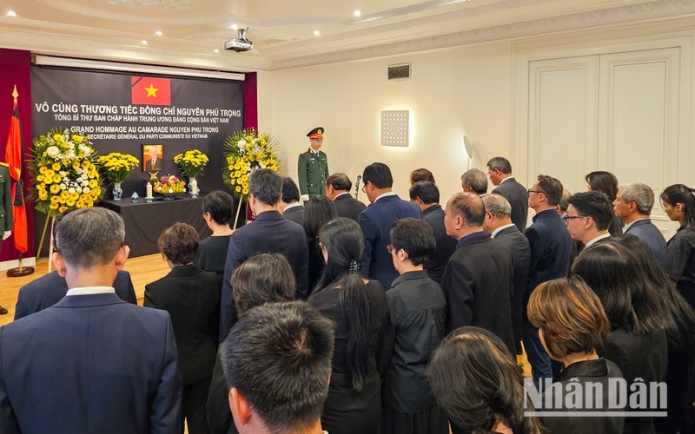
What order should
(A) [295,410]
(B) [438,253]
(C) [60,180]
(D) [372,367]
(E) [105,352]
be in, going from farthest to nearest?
(C) [60,180] > (B) [438,253] > (D) [372,367] > (E) [105,352] > (A) [295,410]

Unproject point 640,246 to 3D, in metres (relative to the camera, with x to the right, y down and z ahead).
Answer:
(1.18, 0.12, 2.15)

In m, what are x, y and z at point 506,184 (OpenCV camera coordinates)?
(1.45, -0.30, 4.85)

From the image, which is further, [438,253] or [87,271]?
[438,253]

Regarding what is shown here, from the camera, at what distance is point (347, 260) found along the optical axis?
7.30 ft

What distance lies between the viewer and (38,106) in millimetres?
7496

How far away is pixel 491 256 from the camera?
2.71 metres

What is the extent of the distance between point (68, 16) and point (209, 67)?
2.87 metres

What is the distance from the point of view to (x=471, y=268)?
2.61 meters

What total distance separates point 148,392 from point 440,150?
6.33 meters

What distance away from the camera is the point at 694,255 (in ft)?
9.95

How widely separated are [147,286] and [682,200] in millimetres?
3063

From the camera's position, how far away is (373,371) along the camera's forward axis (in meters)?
2.12

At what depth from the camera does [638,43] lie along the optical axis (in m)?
5.49

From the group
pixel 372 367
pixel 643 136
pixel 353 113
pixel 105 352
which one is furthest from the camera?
pixel 353 113

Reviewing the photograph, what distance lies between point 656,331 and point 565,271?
1881 millimetres

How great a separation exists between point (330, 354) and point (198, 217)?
779cm

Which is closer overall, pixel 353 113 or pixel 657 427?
pixel 657 427

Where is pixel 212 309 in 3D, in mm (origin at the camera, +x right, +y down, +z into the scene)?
(-653, 447, 2584)

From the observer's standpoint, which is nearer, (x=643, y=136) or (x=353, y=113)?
(x=643, y=136)

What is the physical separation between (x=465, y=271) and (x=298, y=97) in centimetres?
740

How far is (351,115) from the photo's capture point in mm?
8625

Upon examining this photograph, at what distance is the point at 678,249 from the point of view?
3.06 m
